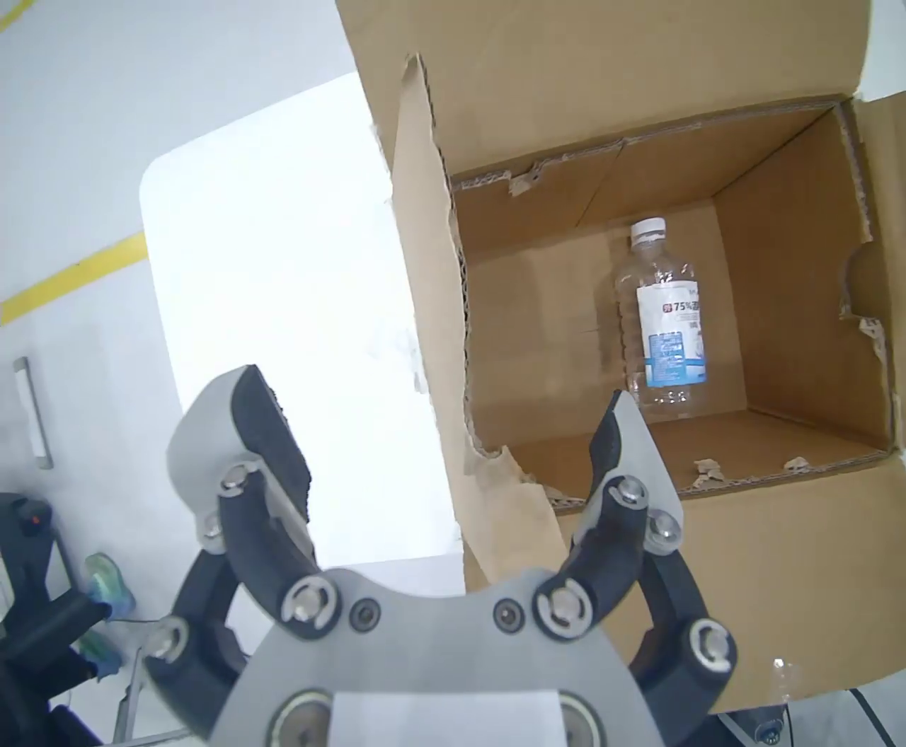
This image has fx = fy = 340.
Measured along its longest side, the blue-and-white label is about 0.092 m.
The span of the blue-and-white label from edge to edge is 0.054 m.
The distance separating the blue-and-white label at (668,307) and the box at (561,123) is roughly 0.183 m.
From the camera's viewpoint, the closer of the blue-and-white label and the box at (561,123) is the box.
